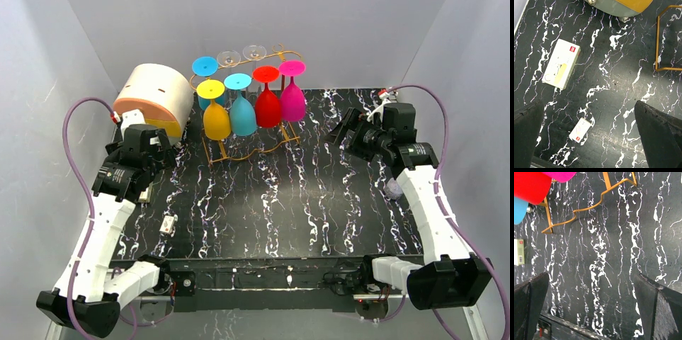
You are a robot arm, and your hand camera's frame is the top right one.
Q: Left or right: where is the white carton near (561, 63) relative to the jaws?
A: Left.
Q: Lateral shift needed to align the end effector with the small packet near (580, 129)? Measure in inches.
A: Left by 0.9 in.
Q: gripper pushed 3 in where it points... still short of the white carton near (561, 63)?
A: Yes.
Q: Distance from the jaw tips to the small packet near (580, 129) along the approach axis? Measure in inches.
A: 2.9 in.
